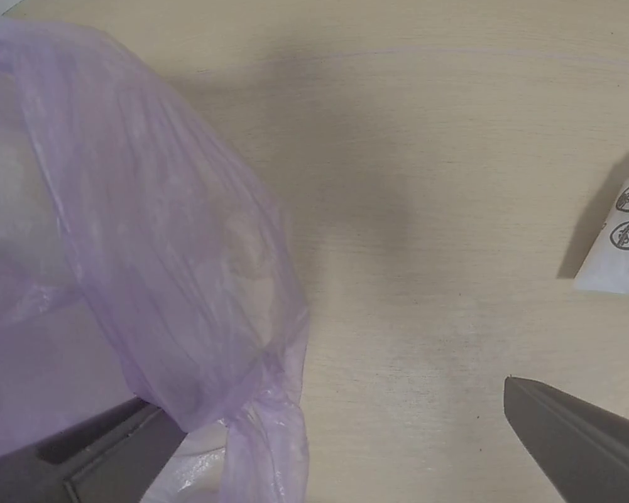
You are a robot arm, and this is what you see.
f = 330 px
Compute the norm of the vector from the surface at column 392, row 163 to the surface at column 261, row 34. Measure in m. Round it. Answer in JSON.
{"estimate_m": 0.17}
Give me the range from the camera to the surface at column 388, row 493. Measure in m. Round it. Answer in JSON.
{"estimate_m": 0.22}
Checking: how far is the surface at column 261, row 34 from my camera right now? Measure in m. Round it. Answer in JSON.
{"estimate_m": 0.25}
